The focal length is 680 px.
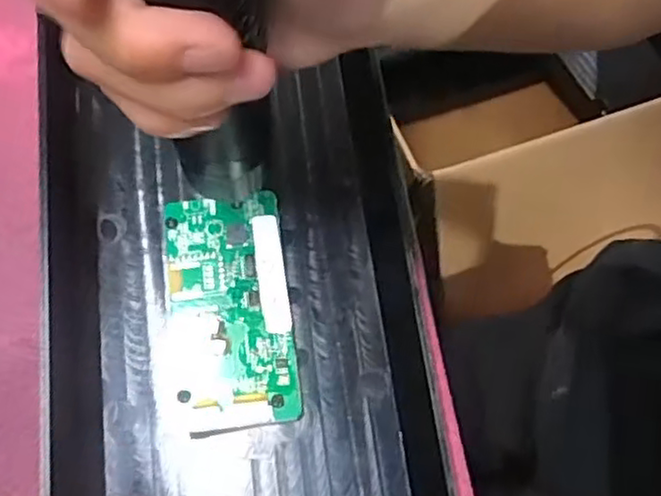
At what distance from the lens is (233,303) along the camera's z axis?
274 mm

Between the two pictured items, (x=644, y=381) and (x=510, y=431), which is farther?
(x=510, y=431)

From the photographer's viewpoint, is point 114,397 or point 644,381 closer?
point 114,397

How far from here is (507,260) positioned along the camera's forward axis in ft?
2.039

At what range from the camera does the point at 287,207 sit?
29.1 centimetres

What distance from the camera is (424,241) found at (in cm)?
62.8

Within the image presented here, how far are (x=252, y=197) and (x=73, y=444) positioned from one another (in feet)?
0.413

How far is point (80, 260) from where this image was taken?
29.3cm

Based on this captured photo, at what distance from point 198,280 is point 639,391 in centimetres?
27.9

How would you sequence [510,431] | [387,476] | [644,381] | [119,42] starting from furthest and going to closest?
[510,431] > [644,381] > [387,476] > [119,42]

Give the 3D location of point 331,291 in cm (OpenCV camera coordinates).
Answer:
(0.0, 1.8, 28.3)

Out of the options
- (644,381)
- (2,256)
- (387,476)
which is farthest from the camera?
(644,381)

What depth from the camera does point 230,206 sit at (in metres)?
0.285

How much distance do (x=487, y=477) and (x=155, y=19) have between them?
38.6 cm

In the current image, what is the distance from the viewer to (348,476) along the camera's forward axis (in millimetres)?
262

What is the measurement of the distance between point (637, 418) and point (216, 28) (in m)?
0.356

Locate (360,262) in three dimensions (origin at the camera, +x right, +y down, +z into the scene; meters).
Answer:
(0.013, 0.006, 0.286)

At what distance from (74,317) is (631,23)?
28.3 centimetres

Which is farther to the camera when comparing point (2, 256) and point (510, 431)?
point (510, 431)

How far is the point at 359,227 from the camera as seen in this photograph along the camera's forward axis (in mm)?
291

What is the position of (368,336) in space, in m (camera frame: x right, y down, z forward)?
(0.015, 0.036, 0.277)

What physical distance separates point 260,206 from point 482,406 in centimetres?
26.4

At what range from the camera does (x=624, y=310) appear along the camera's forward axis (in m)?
0.441
